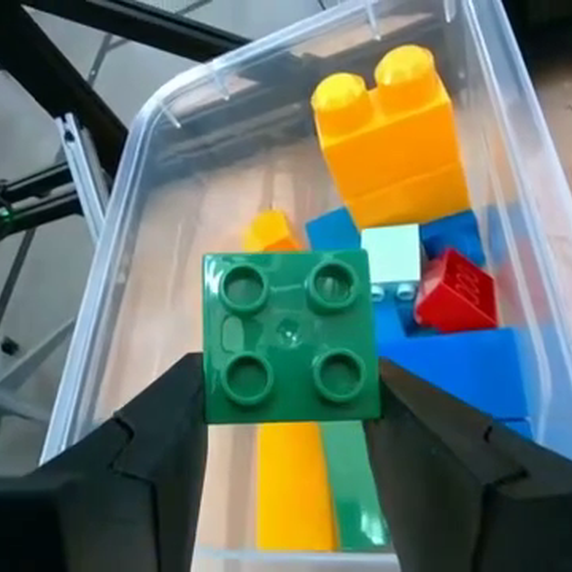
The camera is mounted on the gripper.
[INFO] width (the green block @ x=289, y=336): 31 mm
